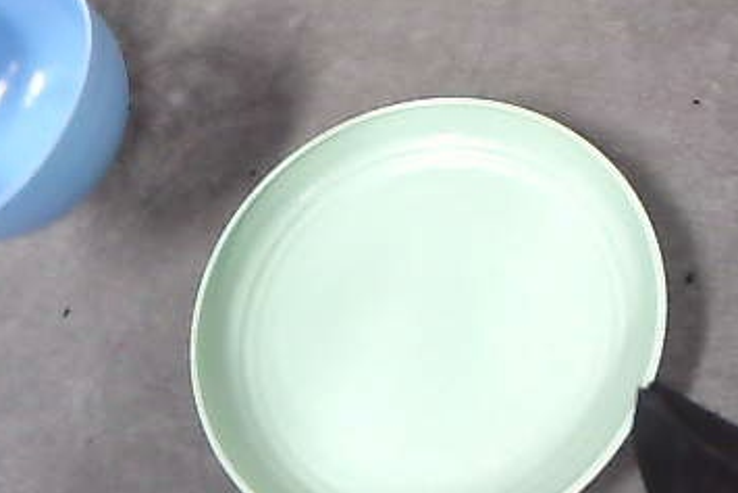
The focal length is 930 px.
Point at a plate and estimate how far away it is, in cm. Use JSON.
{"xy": [431, 317], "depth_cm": 39.7}
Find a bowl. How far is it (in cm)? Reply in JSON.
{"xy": [3, 111], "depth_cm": 50.5}
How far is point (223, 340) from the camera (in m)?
0.418
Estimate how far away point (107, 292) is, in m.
0.480
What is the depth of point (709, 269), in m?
0.366
